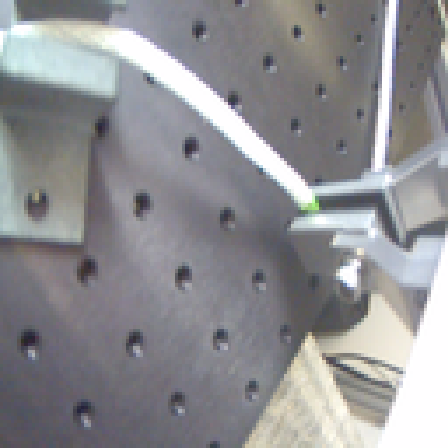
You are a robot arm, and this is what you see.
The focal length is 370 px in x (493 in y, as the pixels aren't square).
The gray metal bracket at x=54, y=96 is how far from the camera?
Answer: 8.4 centimeters
